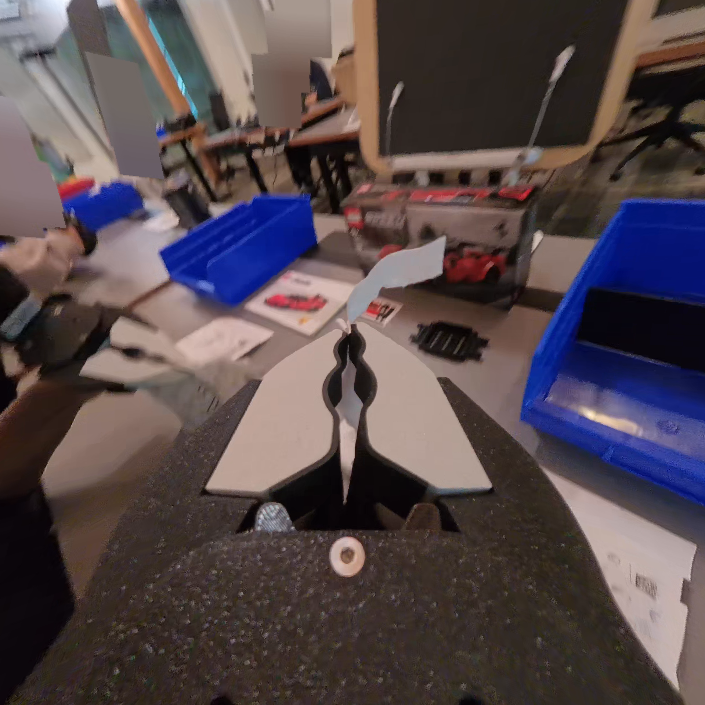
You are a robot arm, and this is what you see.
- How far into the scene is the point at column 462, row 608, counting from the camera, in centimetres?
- Roughly 4.4 centimetres from the viewpoint.
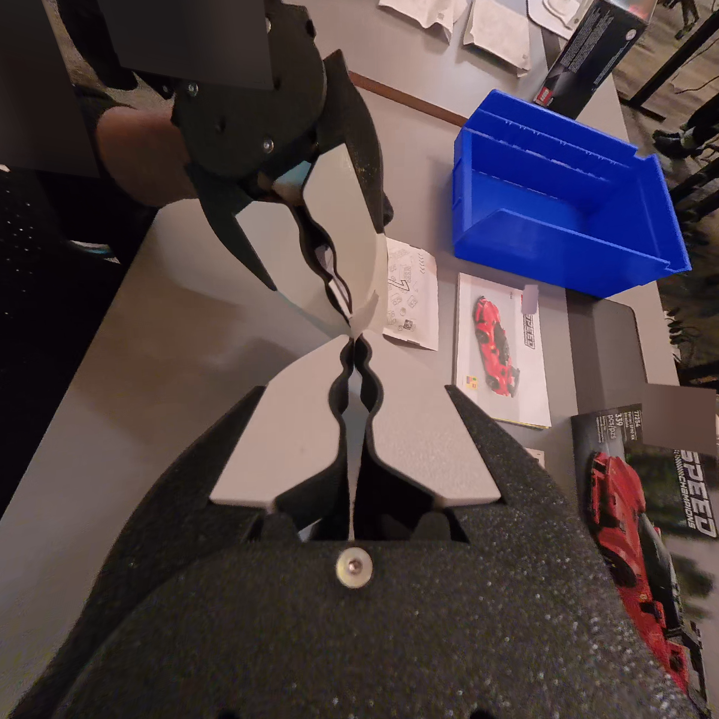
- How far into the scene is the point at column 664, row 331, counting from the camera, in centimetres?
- Roughly 49.3 centimetres from the viewpoint.
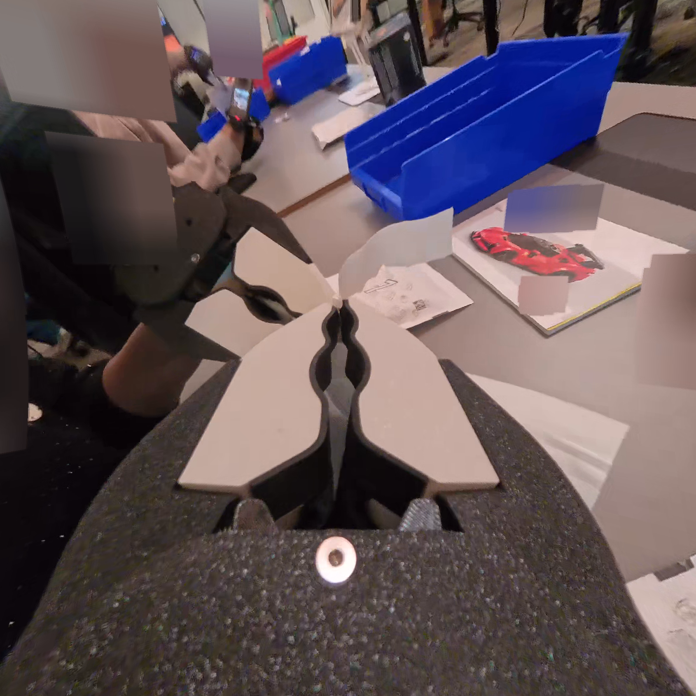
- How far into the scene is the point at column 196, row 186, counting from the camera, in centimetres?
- Roughly 17.9 centimetres from the viewpoint.
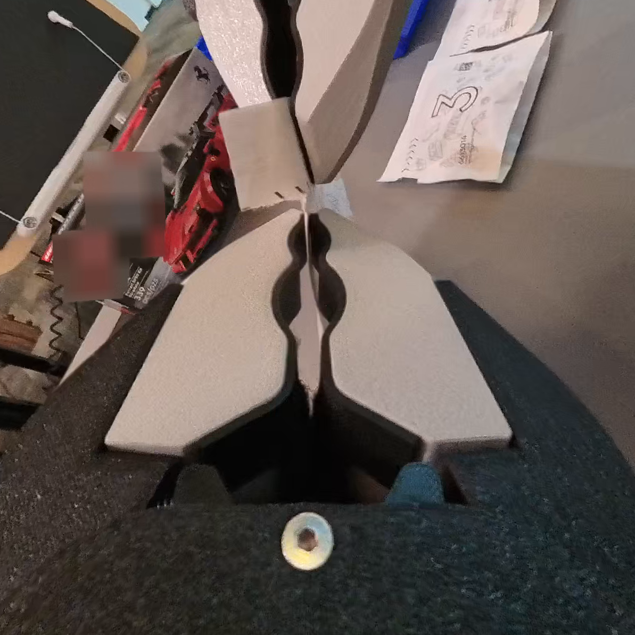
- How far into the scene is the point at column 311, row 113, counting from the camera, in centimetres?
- Roughly 10.4 centimetres from the viewpoint.
